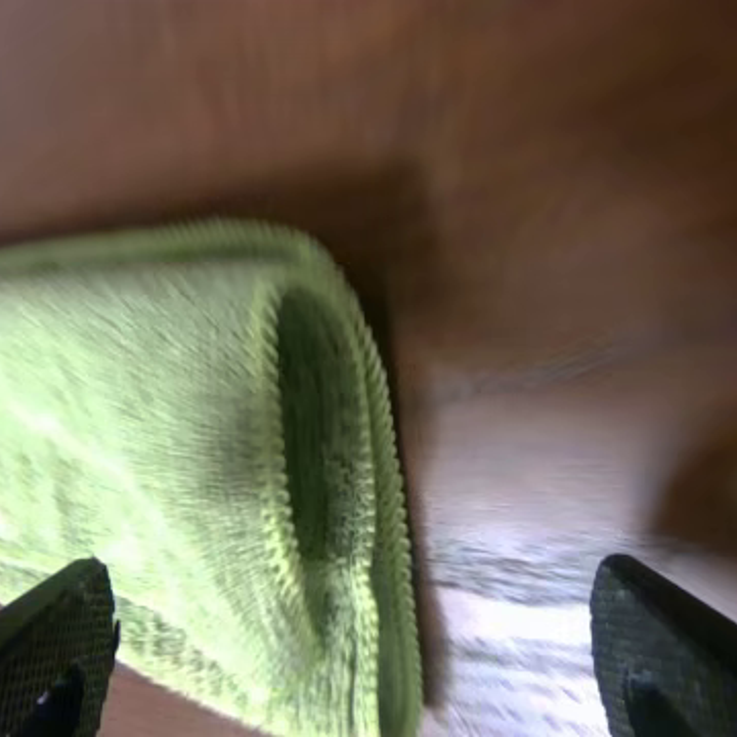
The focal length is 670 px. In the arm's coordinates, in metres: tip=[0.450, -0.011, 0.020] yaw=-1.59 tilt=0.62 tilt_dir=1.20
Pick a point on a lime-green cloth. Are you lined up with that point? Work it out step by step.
Lime-green cloth: pixel (37, 349)
Where the gripper would land if it went straight down: (446, 522)
Gap right in the picture ≈ -0.099 m
Gap up in the picture ≈ 0.024 m
Picture right, in the arm's axes = (cos(yaw), sin(yaw)) = (cos(-1.59), sin(-1.59)) = (-0.019, -1.000)
Picture up, in the arm's axes = (-sin(yaw), cos(yaw)) = (1.000, -0.019)
Move = gap right × picture right + gap up × picture up = -0.099 × (-0.019, -1.000) + 0.024 × (1.000, -0.019) = (0.026, 0.099) m
Target = tip + move = (0.450, -0.011) + (0.026, 0.099) = (0.476, 0.088) m
Length of the move = √(0.026² + 0.099²) = 0.102 m
Lined up (within 0.02 m)? 0.102 ≥ 0.02, so no
